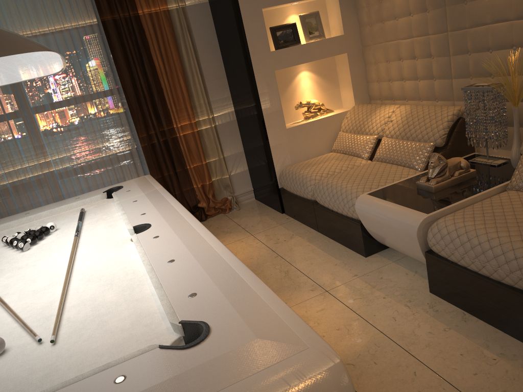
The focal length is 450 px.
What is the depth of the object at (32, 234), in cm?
252.1
